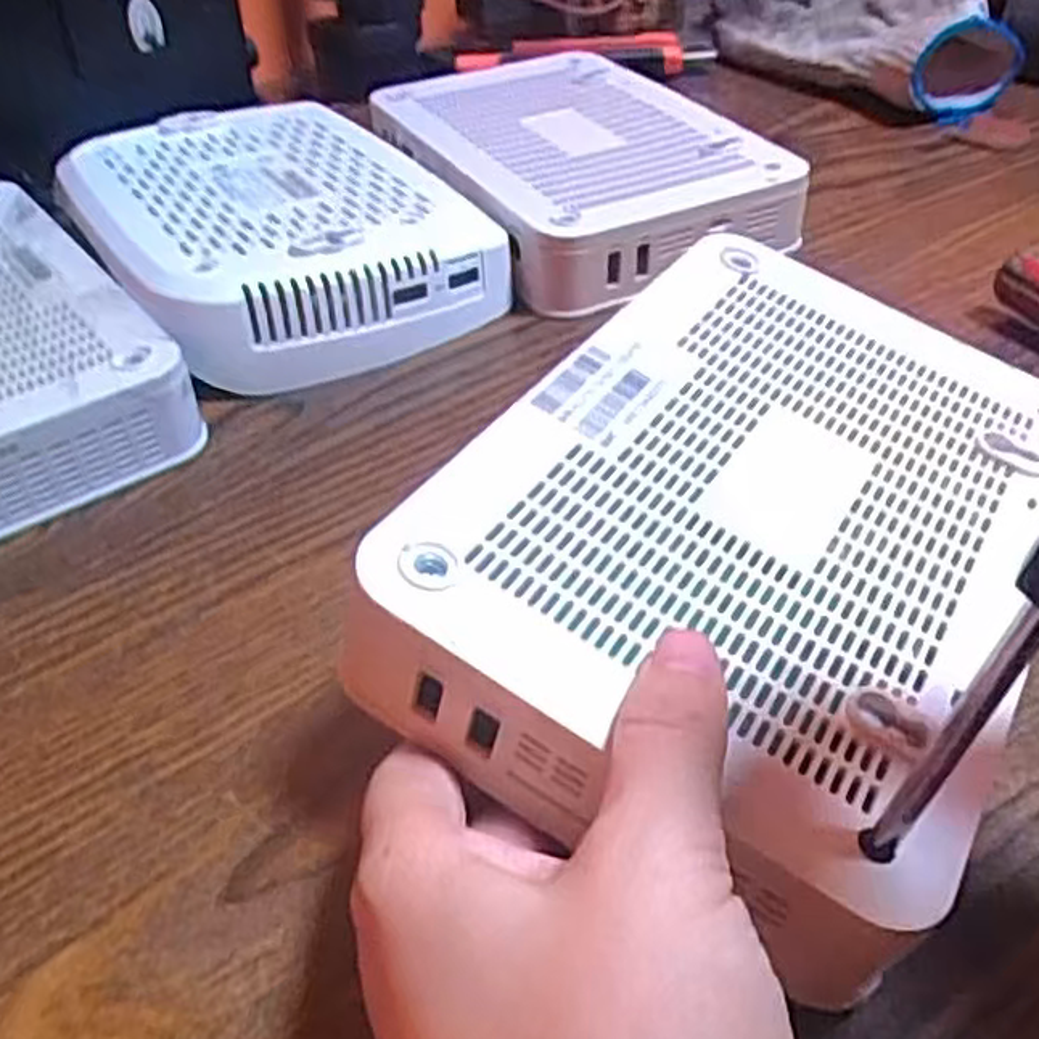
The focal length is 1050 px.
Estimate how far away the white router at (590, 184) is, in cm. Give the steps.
Opposite edges: (372, 97), (801, 239)
Real size ≈ 19.6 cm
Size in the image = √((801 - 372)² + (239 - 97)²) = 452 px
Depth = focal length × real size / size in the image = 1050 × 19.6 / 452 = 45.5 cm
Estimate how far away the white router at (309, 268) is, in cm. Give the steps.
Opposite edges: (87, 242), (510, 244)
Real size ≈ 16.4 cm
Size in the image = √((510 - 87)² + (244 - 242)²) = 423 px
Depth = focal length × real size / size in the image = 1050 × 16.4 / 423 = 40.7 cm
